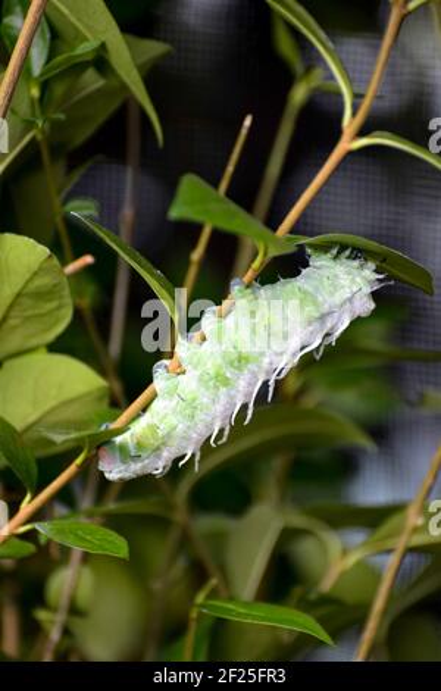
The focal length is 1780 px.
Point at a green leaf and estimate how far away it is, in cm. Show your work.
Pixel: (278, 437)
Edge pixels: (181, 481), (352, 422)
Apparent size = √((352 - 181)² + (481 - 422)²) = 181 px
Real size ≈ 6.6 cm
Distance from the camera = focal length · real size / apparent size = 1780 · 6.6 / 181 = 64.9 cm
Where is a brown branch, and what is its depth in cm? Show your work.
Pixel: (71, 575)
Edge pixels: (49, 660), (96, 468)
Apparent size = √((96 - 49)² + (660 - 468)²) = 198 px
Real size ≈ 6.7 cm
Distance from the camera = focal length · real size / apparent size = 1780 · 6.7 / 198 = 60.2 cm
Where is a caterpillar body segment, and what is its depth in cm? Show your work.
Pixel: (240, 362)
Edge pixels: (105, 474), (363, 259)
Apparent size = √((363 - 105)² + (474 - 259)²) = 336 px
Real size ≈ 8.9 cm
Distance from the camera = focal length · real size / apparent size = 1780 · 8.9 / 336 = 47.1 cm
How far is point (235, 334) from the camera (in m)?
0.463
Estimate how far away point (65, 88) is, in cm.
54.4
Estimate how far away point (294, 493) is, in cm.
81.2
